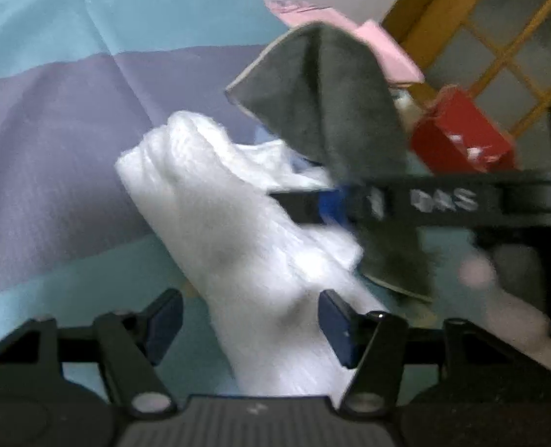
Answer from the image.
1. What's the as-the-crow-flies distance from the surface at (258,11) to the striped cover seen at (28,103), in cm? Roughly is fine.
32 cm
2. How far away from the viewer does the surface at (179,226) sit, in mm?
146 mm
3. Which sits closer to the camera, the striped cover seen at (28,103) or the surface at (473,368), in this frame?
the surface at (473,368)
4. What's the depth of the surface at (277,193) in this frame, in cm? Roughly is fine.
15 cm
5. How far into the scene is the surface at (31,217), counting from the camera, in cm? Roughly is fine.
16 cm
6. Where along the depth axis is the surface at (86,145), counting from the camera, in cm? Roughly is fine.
20 cm
